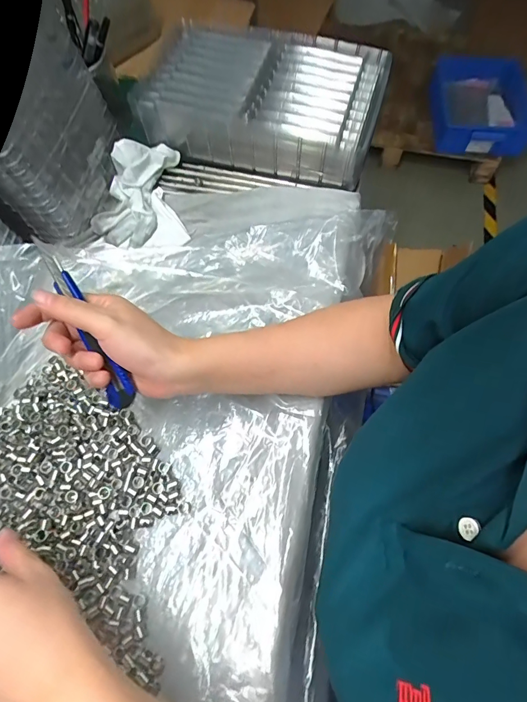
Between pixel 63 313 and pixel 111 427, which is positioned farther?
pixel 111 427

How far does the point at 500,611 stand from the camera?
0.165 meters

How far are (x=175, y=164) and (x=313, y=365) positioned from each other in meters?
0.336

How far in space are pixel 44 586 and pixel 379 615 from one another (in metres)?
0.209

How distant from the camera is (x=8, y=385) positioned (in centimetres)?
39.3

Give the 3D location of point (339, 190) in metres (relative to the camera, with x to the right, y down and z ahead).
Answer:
(0.092, -0.193, 0.470)

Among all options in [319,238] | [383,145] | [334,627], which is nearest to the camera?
[334,627]

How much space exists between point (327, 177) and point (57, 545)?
473 mm

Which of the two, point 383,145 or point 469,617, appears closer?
point 469,617

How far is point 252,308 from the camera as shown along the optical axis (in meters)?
0.422

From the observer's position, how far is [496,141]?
1.372 meters

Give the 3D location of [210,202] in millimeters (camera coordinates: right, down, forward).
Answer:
(-64, -179, 471)

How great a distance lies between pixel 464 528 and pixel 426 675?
2.77 inches

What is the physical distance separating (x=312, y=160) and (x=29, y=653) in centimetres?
50.1

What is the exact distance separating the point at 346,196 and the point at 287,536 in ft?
1.244

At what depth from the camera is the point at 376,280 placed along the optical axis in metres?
0.834

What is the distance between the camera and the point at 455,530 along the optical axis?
196 millimetres

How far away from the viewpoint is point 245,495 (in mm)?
347

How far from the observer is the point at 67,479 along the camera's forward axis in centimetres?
34.7

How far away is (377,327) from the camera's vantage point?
13.57 inches

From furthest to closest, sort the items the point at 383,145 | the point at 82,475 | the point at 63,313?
the point at 383,145 → the point at 82,475 → the point at 63,313

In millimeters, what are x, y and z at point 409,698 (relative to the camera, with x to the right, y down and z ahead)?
(70, 166, 186)

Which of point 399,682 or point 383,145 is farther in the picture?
point 383,145
